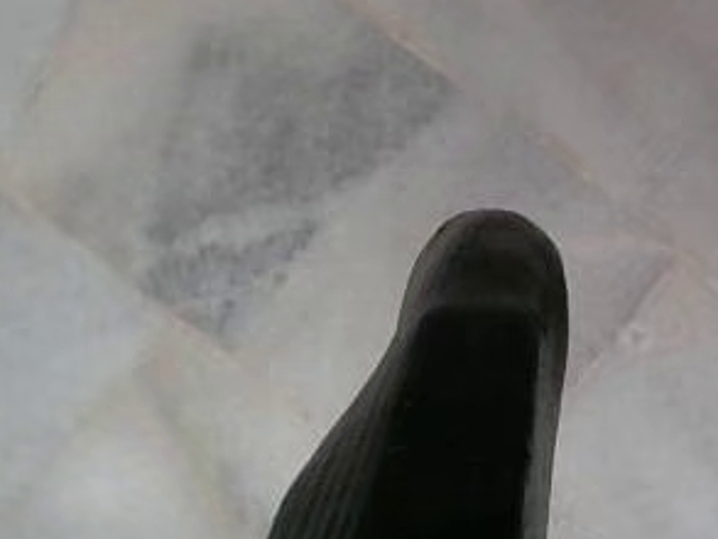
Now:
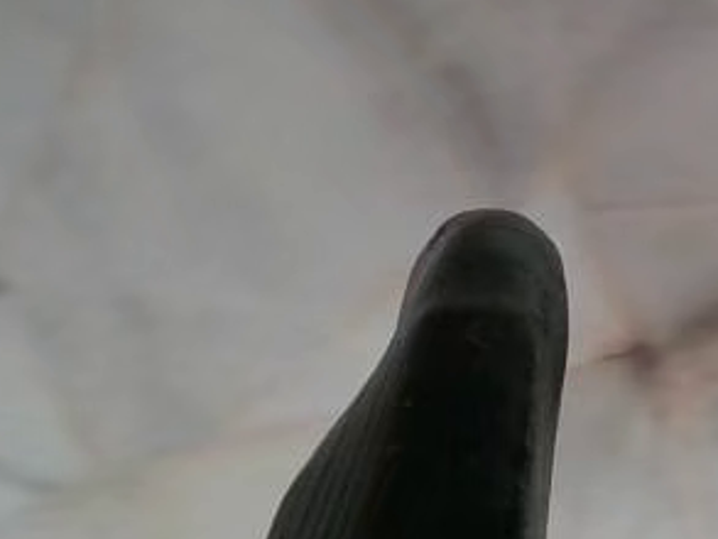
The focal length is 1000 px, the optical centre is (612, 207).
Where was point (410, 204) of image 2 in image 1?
hidden
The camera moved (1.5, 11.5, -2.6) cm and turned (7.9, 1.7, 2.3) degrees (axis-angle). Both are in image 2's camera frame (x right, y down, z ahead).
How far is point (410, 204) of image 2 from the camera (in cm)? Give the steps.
In image 1: hidden, so can't triangulate
Depth by eye ≈ 65.9 cm
